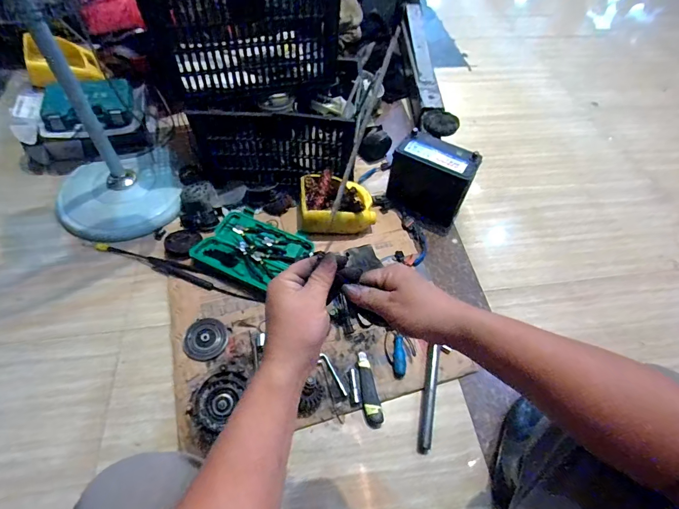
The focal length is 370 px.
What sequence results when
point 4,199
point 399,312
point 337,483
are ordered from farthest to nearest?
point 4,199
point 337,483
point 399,312

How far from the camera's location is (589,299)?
42.16 inches

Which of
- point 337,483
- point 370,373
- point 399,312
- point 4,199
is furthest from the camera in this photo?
point 4,199

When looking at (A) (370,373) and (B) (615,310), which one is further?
(B) (615,310)

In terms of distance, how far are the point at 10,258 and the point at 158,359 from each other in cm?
57.2

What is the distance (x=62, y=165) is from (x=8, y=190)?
17.3 cm

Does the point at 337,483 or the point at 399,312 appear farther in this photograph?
the point at 337,483

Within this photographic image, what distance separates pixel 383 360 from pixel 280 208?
1.842ft

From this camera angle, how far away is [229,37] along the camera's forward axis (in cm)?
92.9

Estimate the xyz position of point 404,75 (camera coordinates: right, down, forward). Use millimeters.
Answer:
(287, -796, 1623)

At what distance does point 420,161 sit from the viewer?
108.1cm

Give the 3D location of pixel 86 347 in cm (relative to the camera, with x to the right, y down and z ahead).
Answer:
(-62.1, 22.7, 89.8)

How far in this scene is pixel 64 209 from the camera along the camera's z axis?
3.686ft

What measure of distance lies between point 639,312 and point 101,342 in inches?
61.90

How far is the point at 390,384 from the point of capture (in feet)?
2.856

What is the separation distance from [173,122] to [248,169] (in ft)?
1.629

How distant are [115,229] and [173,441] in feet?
2.135

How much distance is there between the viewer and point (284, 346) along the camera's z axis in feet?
1.104

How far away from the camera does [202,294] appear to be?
97.7cm

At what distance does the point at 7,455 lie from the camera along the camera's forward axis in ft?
2.462

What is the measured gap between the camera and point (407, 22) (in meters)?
1.634

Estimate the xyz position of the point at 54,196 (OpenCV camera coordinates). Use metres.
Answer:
(-0.928, -0.187, 1.188)

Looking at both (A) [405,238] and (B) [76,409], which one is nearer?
(B) [76,409]
